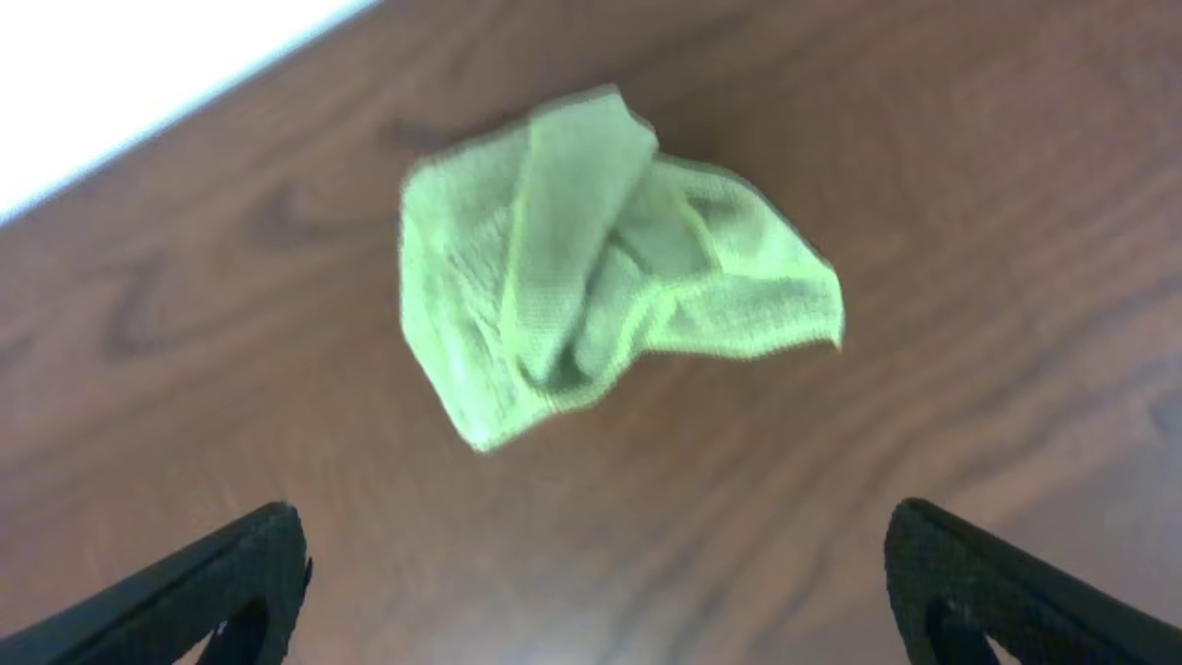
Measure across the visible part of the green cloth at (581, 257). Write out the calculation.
Real span ~ 15.0 cm
Endpoints: (404, 312), (764, 201)
Span in the image = sqrt((764 - 404)**2 + (312 - 201)**2) = 377 px
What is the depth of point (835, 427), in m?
0.246
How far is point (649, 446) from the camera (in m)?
0.254
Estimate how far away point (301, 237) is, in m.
0.288
